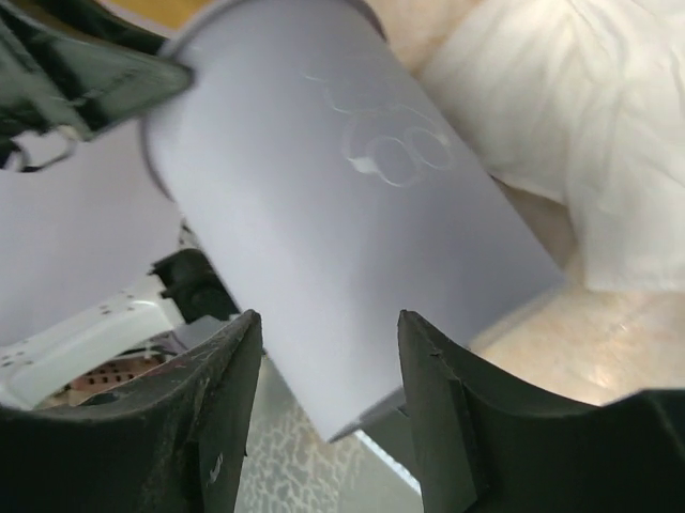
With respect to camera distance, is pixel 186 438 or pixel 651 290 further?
pixel 651 290

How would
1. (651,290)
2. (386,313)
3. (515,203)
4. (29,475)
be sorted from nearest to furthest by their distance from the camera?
(29,475)
(386,313)
(651,290)
(515,203)

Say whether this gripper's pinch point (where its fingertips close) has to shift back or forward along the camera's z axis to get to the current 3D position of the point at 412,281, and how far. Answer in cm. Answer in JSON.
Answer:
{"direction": "forward", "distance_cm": 7.6}

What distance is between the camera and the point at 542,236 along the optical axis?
0.336 m

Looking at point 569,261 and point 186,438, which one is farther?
point 569,261

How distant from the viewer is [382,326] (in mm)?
227

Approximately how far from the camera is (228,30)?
0.895ft

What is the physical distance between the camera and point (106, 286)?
2.548ft

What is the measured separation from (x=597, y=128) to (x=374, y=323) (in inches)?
8.32

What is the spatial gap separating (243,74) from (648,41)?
9.84 inches

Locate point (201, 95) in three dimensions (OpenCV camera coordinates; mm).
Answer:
(-94, -110, 277)

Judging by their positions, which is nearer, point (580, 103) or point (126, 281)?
point (580, 103)

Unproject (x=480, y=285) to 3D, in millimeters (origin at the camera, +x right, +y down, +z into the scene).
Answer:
(73, 14, 221)

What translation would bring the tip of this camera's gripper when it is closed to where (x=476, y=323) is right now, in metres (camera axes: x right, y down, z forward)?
(0.073, 0.012, 0.066)

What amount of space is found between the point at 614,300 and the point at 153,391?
321 mm

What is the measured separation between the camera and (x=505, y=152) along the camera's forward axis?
0.348 metres

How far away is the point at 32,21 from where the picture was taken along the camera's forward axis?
9.65 inches

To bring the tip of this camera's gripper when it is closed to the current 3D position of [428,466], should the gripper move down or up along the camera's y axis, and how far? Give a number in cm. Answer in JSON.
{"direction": "down", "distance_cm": 3.2}

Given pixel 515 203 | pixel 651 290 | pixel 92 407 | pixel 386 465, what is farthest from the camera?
pixel 386 465

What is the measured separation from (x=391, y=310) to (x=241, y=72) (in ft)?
0.586

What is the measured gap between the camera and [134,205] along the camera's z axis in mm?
757

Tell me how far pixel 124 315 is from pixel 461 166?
1.313ft

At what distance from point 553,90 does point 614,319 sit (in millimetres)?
174

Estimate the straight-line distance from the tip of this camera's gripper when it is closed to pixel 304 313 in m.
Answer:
0.103

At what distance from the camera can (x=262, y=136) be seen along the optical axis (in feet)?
0.850

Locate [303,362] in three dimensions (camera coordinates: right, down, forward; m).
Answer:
(-0.024, 0.063, 0.258)

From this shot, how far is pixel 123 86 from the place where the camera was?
0.899 ft
